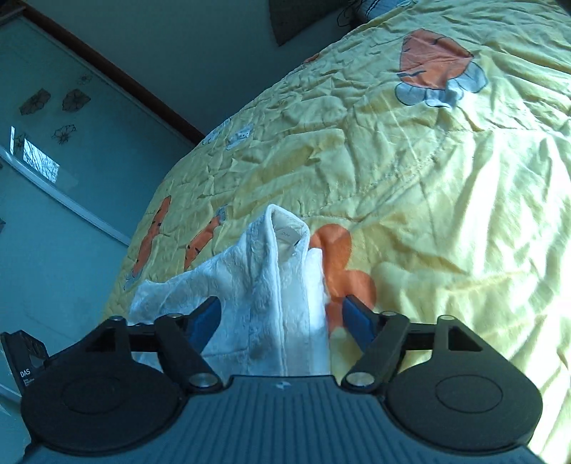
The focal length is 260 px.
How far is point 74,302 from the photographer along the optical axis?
2.396 feet

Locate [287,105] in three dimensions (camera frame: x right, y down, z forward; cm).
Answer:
(1.0, -20.9, 38.8)

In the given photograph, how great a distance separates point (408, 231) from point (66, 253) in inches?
42.48

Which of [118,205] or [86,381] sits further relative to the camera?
[118,205]

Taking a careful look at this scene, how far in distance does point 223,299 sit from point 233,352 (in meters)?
0.046

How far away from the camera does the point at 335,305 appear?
6.34 inches

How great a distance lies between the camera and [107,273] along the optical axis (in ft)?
2.882

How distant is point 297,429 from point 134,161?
4.655 feet

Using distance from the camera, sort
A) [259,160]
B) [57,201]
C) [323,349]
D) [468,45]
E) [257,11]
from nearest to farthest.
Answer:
[323,349] → [468,45] → [259,160] → [57,201] → [257,11]

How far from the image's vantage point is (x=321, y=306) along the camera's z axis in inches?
6.03

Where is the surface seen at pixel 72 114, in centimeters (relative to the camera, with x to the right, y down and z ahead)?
(-105.1, -62.0, 93.3)

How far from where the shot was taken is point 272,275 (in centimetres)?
15.7

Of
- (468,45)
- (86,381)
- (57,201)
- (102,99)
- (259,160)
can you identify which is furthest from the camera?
(102,99)

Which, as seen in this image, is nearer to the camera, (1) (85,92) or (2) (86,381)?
(2) (86,381)

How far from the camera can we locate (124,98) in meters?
1.231

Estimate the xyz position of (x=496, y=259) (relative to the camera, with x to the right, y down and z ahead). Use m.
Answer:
(0.111, 0.011, 0.104)

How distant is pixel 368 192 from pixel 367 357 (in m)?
0.147

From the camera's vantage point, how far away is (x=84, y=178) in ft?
3.033

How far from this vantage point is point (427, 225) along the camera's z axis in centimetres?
14.2

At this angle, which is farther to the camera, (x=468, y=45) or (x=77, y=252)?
(x=77, y=252)

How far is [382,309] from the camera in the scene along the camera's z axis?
0.458 ft

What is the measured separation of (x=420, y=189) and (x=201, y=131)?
5.436 feet

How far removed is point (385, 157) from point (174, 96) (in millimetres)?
1584
